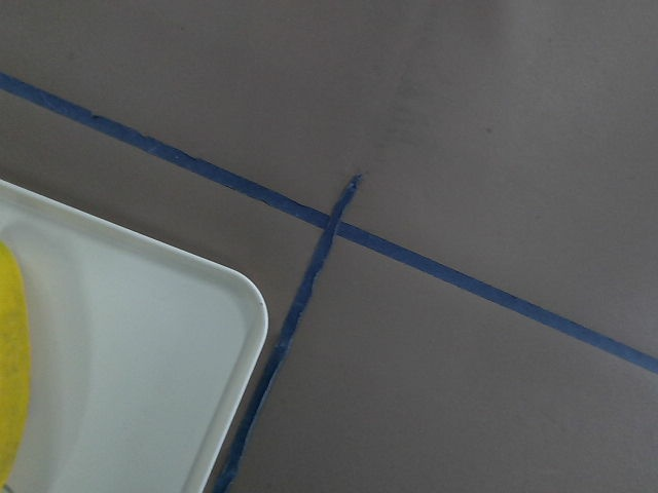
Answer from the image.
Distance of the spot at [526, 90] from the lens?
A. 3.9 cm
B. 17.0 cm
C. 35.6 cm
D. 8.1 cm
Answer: C
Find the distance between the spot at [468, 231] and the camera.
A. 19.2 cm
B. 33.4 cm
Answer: B
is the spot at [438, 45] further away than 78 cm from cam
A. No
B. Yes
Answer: A
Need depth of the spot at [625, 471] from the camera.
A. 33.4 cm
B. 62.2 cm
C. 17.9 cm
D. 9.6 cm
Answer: A
